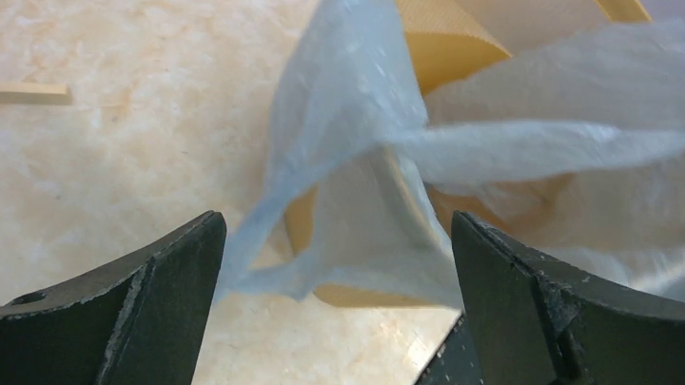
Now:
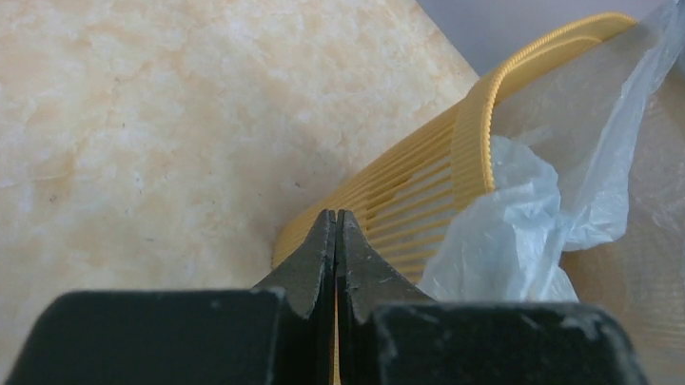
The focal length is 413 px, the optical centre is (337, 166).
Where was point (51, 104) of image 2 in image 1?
[115, 55]
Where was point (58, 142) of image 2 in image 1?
[119, 80]
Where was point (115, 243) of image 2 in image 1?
[158, 153]
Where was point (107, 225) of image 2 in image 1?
[152, 140]
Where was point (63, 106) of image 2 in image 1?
[123, 57]
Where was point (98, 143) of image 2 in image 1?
[147, 82]
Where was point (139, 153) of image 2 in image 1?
[177, 90]
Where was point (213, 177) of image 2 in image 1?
[235, 109]
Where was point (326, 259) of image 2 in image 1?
on the gripper
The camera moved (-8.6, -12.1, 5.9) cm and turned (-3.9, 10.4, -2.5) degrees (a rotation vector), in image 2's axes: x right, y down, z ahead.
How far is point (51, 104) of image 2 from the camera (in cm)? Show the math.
Match in image 1: (115, 55)
Lens distortion: small
With the camera's turn undone = (115, 55) rotated by (3.9, -10.4, 2.5) degrees = (6, -5)
Parallax in y = -5 − 104 = -109 px
Pixels from centre = -5 − 166 = -171 px
Depth = (focal length × move down − pixels from centre × move ahead) ÷ parallax = (413 × (-12.1) − (-171) × 5.9) ÷ (-109) = (-4997.3 − (-1008.9)) ÷ (-109) = -3988.4 ÷ (-109) = 36.6 cm
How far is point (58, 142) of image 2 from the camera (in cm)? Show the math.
Match in image 1: (119, 80)
Lens distortion: small
With the camera's turn undone = (119, 80) rotated by (3.9, -10.4, 2.5) degrees = (12, 25)
Parallax in y = 25 − 142 = -117 px
Pixels from centre = 25 − 166 = -141 px
Depth = (focal length × move down − pixels from centre × move ahead) ÷ parallax = (413 × (-12.1) − (-141) × 5.9) ÷ (-117) = (-4997.3 − (-831.9)) ÷ (-117) = -4165.4 ÷ (-117) = 35.6 cm
